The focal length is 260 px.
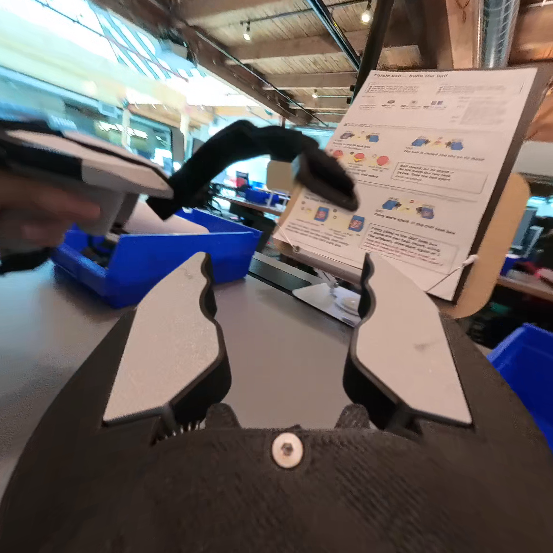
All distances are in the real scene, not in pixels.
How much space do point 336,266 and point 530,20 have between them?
4691 mm

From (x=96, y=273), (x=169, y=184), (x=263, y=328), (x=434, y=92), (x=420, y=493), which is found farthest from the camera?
(x=434, y=92)

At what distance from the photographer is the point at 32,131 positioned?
185mm

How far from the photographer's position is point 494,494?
0.156 feet

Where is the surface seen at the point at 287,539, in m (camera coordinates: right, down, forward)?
(0.002, 0.040, 0.041)

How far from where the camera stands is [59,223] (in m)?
0.203

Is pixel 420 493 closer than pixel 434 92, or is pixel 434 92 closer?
pixel 420 493

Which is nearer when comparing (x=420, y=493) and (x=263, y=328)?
(x=420, y=493)

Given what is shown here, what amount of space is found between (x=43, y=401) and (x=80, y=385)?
203 millimetres

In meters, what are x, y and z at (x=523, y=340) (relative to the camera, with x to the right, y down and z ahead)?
(0.305, 0.077, 0.312)

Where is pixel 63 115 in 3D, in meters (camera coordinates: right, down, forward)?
(-3.852, -2.950, 4.826)

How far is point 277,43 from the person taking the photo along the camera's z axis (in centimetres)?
466.4

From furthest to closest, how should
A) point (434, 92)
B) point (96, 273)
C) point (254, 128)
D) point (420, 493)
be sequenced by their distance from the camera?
point (434, 92)
point (96, 273)
point (254, 128)
point (420, 493)

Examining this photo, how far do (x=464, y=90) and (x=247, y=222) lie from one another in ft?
7.808

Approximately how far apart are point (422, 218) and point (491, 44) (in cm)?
360.0

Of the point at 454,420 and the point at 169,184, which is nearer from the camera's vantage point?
the point at 454,420

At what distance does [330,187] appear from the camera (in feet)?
0.429

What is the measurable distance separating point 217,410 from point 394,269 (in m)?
0.086

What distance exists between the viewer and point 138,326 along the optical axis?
0.277ft

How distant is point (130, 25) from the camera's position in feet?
13.710

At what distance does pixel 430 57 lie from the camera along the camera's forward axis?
3.077 meters

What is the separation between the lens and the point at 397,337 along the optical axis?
0.078 metres

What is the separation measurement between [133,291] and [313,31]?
18.453 ft
